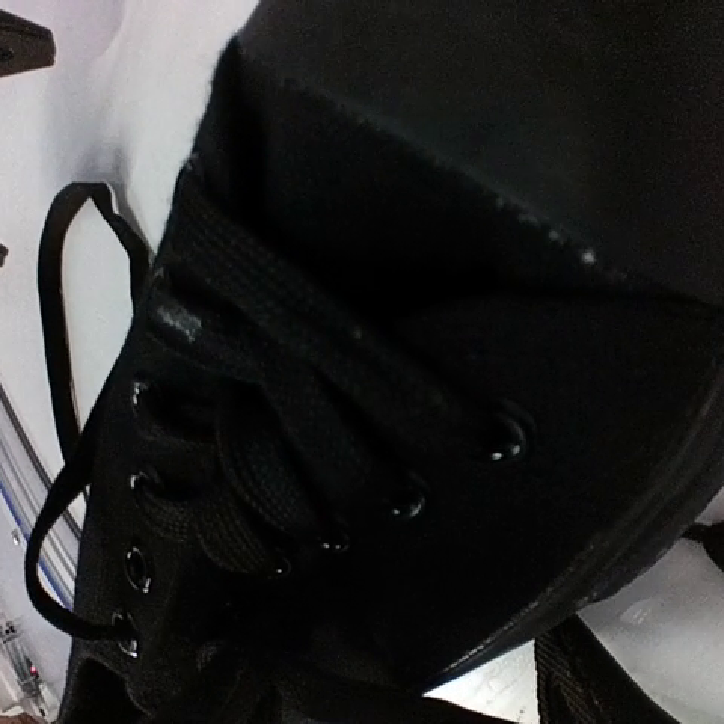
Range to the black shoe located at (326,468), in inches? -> Approx. 2.5 in.
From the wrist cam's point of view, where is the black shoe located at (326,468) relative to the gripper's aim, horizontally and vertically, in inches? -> Left by 0.5 in, up by 1.9 in.
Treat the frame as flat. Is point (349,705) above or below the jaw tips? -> Below.
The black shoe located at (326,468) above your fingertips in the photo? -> Yes.
